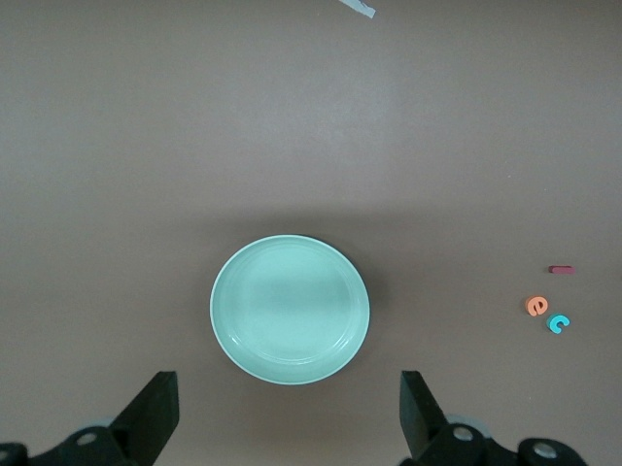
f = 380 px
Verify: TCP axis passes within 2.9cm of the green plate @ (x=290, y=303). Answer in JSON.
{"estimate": false}
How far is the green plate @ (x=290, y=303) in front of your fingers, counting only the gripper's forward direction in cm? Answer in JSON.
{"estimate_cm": 31.4}
